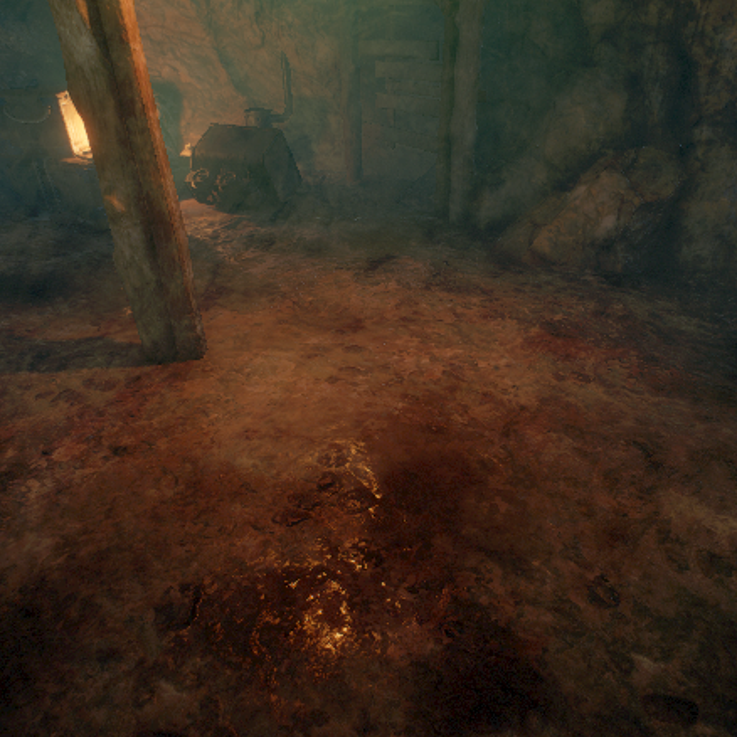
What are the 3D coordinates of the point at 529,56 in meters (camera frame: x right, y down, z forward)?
(2.70, -5.12, 9.27)

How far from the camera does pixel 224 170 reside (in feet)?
32.3

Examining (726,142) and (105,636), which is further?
(726,142)

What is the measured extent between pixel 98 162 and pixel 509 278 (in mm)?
4666

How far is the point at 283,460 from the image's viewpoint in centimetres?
370

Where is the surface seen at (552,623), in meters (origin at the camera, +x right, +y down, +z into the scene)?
(0.94, 1.31, 2.57)

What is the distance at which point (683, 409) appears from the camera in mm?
4168

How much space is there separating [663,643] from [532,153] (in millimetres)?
7884

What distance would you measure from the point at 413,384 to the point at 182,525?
219 centimetres

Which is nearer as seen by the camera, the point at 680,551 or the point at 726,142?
the point at 680,551

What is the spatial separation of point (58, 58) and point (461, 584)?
1369 centimetres

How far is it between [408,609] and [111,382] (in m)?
3.45

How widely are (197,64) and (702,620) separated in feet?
45.6

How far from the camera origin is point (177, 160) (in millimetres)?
12270

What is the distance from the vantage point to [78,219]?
9.23 m

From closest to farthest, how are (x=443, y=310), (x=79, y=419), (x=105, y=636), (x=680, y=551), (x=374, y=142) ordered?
1. (x=105, y=636)
2. (x=680, y=551)
3. (x=79, y=419)
4. (x=443, y=310)
5. (x=374, y=142)

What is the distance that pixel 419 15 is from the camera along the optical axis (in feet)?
35.5

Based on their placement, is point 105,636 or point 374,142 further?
point 374,142

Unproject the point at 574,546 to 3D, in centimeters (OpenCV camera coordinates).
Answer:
(122, 105, 300)

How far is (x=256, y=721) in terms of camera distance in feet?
7.05

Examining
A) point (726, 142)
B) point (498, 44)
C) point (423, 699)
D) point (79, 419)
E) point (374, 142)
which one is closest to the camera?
point (423, 699)

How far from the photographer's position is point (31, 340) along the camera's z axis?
564 cm

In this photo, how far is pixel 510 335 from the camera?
18.0 feet
